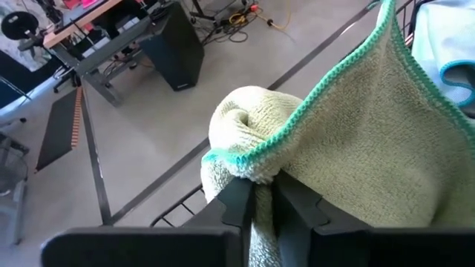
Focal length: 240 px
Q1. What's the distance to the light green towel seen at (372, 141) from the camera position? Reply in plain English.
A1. That's 0.133 meters.

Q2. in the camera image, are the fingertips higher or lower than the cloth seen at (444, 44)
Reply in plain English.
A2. The fingertips are lower in the camera image.

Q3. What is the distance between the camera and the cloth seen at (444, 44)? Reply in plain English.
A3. It's roughly 0.279 meters from the lens.

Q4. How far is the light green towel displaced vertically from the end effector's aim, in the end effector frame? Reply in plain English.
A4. Target offset 0.007 meters up.

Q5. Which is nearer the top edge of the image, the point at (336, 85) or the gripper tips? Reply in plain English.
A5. The point at (336, 85) is closer to the top edge than the gripper tips.

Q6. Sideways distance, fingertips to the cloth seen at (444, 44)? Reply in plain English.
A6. From here, 0.230 meters right.

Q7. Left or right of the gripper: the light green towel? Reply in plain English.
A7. Pretty sure it's right.

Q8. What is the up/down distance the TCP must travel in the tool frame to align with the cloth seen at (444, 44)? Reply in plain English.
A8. That's 0.061 meters up, gripper frame.

